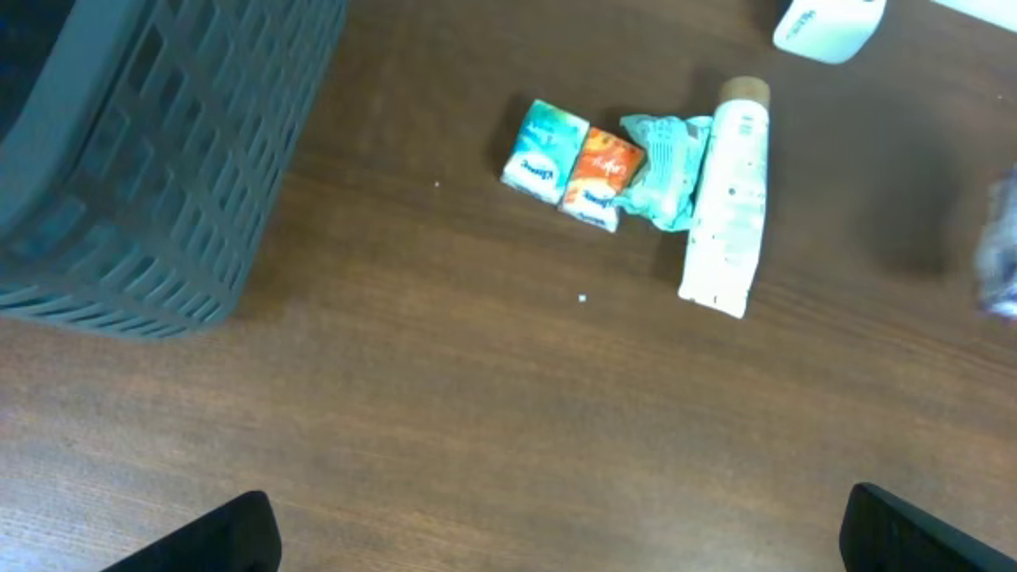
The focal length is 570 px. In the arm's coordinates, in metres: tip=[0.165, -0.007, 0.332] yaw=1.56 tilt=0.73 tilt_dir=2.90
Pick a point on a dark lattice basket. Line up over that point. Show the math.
Dark lattice basket: pixel (159, 88)
Spot straight below the gripper: (466, 476)
Error right in the image ≈ -0.138 m
Error up in the image ≈ 0.152 m
Image right, in the arm's axes = (cos(yaw), sin(yaw)) = (cos(1.56), sin(1.56)) = (0.011, 1.000)
Image up, in the arm's axes = (-sin(yaw), cos(yaw)) = (-1.000, 0.011)
Move = error right × image right + error up × image up = -0.138 × (0.011, 1.000) + 0.152 × (-1.000, 0.011) = (-0.154, -0.136) m
Target = tip + move = (0.165, -0.007) + (-0.154, -0.136) = (0.011, -0.143) m
Length of the move = √((-0.154)² + (-0.136)²) = 0.205 m
Lined up to begin with (within 0.02 m)? 0.205 ≥ 0.02, so no
